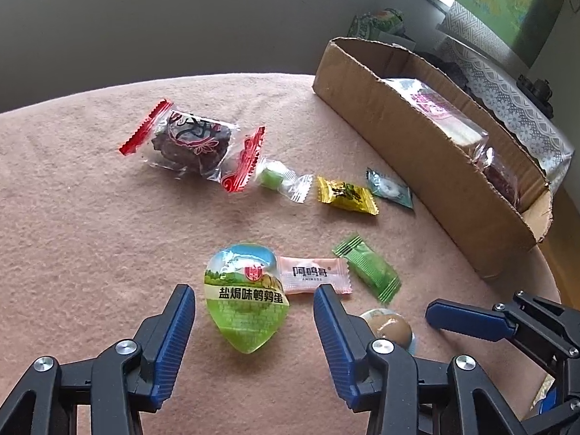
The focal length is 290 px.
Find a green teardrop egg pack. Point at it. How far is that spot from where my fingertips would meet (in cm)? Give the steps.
Where the fingertips would meet: pixel (253, 292), depth ≈ 13.1 cm
Green teardrop egg pack: pixel (246, 304), depth ≈ 12.5 cm
Ahead = object depth - fingertip depth = 12.5 - 13.1 = -0.6 cm
Right of the fingertips ≈ -0.3 cm
Down from the fingertips ≈ 0.4 cm
Distance = √(ahead² + right² + down²) = √((-0.6)² + (-0.3)² + 0.4²) = 0.8 cm
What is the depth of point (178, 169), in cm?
17.9
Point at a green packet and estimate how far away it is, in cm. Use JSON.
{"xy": [369, 271], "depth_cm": 16.3}
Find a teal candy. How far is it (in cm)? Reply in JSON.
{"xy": [391, 190], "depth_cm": 21.0}
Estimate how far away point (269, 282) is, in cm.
13.3
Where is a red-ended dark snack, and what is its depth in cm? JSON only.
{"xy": [189, 138], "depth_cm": 16.8}
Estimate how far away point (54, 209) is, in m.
0.148
